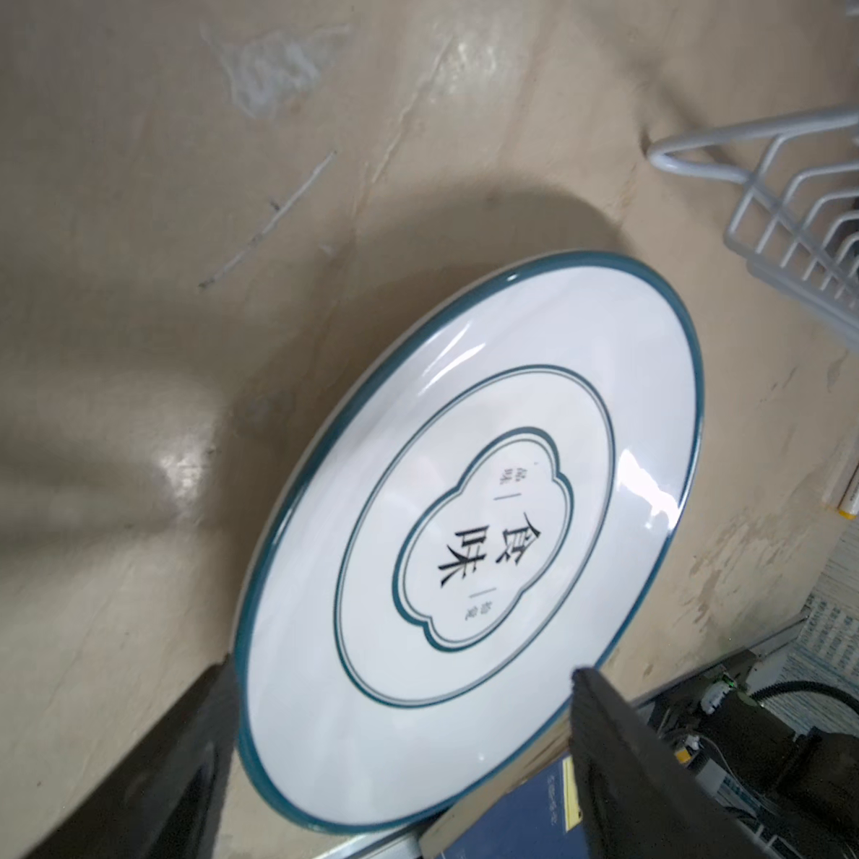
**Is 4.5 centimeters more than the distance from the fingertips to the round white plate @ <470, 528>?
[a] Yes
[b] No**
[b]

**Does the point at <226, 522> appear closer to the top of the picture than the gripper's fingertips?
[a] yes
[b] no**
[a]

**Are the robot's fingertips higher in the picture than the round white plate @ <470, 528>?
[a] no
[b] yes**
[a]

